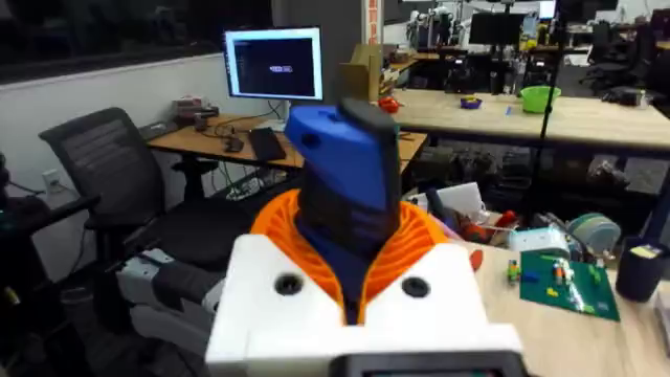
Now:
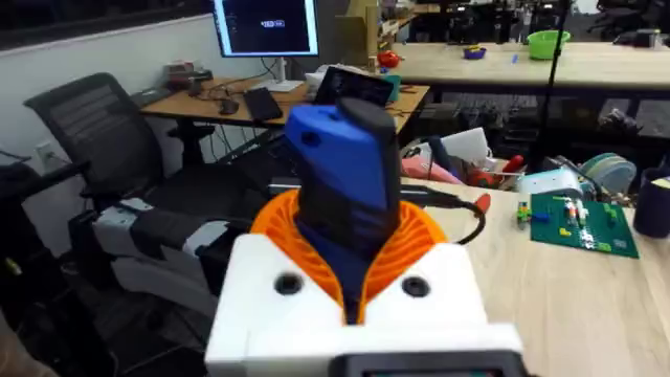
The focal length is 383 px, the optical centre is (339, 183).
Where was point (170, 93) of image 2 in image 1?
[177, 128]
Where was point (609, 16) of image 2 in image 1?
[600, 69]
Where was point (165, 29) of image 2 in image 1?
[177, 67]
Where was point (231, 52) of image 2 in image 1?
[239, 92]
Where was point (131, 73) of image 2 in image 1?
[140, 109]
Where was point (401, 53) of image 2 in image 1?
[401, 100]
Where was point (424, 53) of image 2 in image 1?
[422, 101]
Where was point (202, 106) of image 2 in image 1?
[208, 142]
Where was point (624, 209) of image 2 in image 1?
[607, 272]
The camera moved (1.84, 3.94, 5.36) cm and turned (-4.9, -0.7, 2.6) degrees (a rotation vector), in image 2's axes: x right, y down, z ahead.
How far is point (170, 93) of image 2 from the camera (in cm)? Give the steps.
Match in image 1: (177, 128)
Lens distortion: small
Without the rotation = (177, 128) rotated by (4.9, 0.7, -2.6) degrees = (177, 102)
Disparity in y = 102 - 93 = 9 px, too small to triangulate
Estimated depth ≈ 213.7 cm
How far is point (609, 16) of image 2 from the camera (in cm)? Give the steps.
Match in image 1: (600, 69)
Lens distortion: small
Without the rotation = (600, 69) rotated by (4.9, 0.7, -2.6) degrees = (609, 19)
Disparity in y = 19 - 16 = 3 px, too small to triangulate
Estimated depth ≈ 555.6 cm
